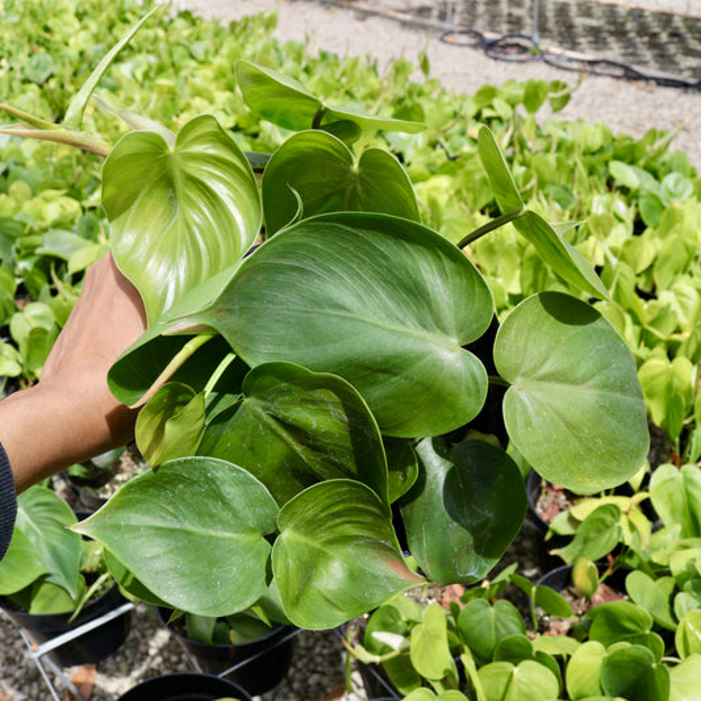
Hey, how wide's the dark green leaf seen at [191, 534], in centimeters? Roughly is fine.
8 centimeters
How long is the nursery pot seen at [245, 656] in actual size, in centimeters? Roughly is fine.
15 centimeters
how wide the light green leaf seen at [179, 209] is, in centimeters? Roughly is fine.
10 centimeters
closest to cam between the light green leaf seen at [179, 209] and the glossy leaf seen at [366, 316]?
The glossy leaf
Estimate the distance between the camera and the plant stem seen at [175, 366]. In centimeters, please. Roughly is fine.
64 centimeters
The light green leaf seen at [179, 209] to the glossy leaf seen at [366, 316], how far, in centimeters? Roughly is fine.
17 centimeters
